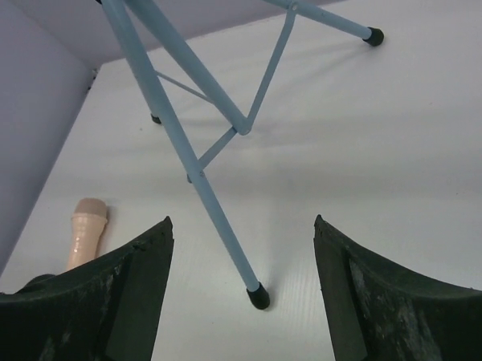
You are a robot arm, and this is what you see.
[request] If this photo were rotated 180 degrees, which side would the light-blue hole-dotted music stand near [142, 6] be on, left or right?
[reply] Right.
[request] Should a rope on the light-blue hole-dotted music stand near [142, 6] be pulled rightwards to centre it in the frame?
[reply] Yes.
